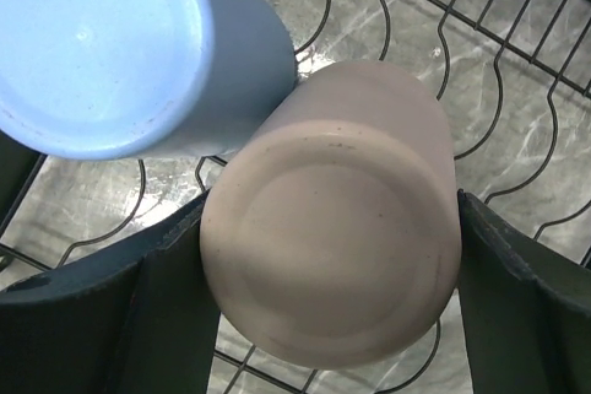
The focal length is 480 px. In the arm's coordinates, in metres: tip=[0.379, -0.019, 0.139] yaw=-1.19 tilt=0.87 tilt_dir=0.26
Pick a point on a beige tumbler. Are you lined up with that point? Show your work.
Beige tumbler: at (331, 231)
Going straight down, the gripper lands at: (347, 200)
Error right in the image ≈ -0.007 m
Error up in the image ≈ -0.001 m
Image right, in the arm's axes = (cos(yaw), sin(yaw)) = (cos(-1.19), sin(-1.19)) = (0.372, -0.928)
Image up, in the arm's axes = (-sin(yaw), cos(yaw)) = (0.928, 0.372)
Move = error right * image right + error up * image up = -0.007 * (0.372, -0.928) + (-0.001) * (0.928, 0.372) = (-0.004, 0.006) m
Target = tip + move = (0.379, -0.019) + (-0.004, 0.006) = (0.375, -0.013) m
Distance to move = sqrt((-0.004)^2 + 0.006^2) = 0.007 m
Lined up (within 0.02 m)? 0.007 < 0.02, so yes
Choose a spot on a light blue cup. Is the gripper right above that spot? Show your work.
Light blue cup: at (120, 48)
Going straight down, the gripper lands at: (347, 200)
Error right in the image ≈ -0.056 m
Error up in the image ≈ 0.041 m
Image right, in the arm's axes = (cos(yaw), sin(yaw)) = (cos(-1.19), sin(-1.19)) = (0.372, -0.928)
Image up, in the arm's axes = (-sin(yaw), cos(yaw)) = (0.928, 0.372)
Move = error right * image right + error up * image up = -0.056 * (0.372, -0.928) + 0.041 * (0.928, 0.372) = (0.017, 0.067) m
Target = tip + move = (0.379, -0.019) + (0.017, 0.067) = (0.396, 0.048) m
Distance to move = sqrt(0.017^2 + 0.067^2) = 0.069 m
Lined up (within 0.02 m)? 0.069 >= 0.02, so no
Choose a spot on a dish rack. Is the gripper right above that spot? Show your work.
Dish rack: at (557, 100)
Going straight down, the gripper lands at: (347, 200)
Error right in the image ≈ 0.134 m
Error up in the image ≈ 0.041 m
Image right, in the arm's axes = (cos(yaw), sin(yaw)) = (cos(-1.19), sin(-1.19)) = (0.372, -0.928)
Image up, in the arm's axes = (-sin(yaw), cos(yaw)) = (0.928, 0.372)
Move = error right * image right + error up * image up = 0.134 * (0.372, -0.928) + 0.041 * (0.928, 0.372) = (0.088, -0.109) m
Target = tip + move = (0.379, -0.019) + (0.088, -0.109) = (0.467, -0.128) m
Distance to move = sqrt(0.088^2 + (-0.109)^2) = 0.140 m
Lined up (within 0.02 m)? 0.140 >= 0.02, so no
